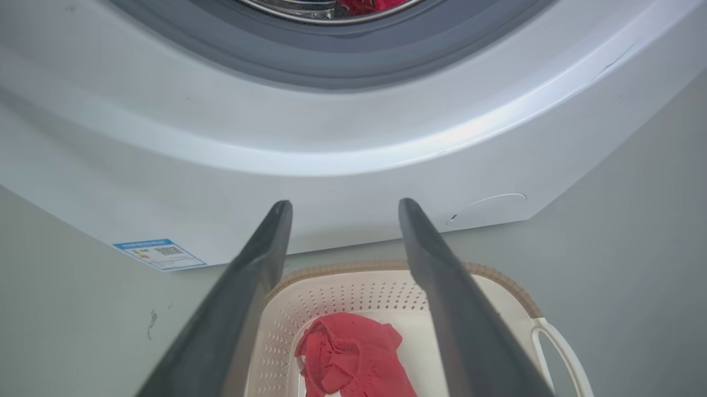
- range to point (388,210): 14 in.
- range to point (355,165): 11 in.
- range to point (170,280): 18 in.
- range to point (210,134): 9 in.
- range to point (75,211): 10 in.
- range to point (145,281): 18 in.
